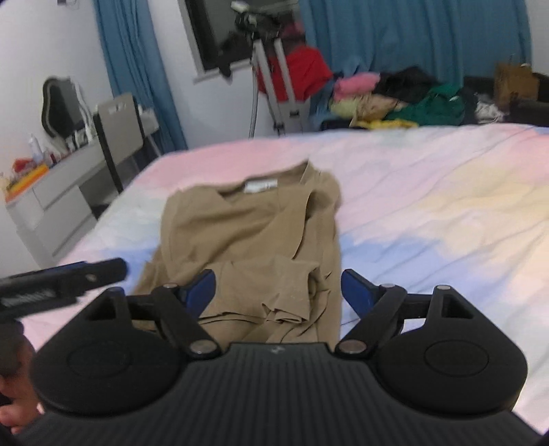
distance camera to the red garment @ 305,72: 1.15 m
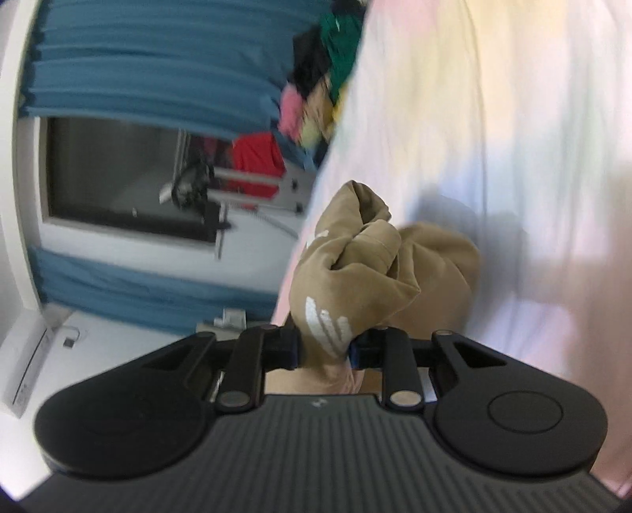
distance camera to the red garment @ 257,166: 1.37 m
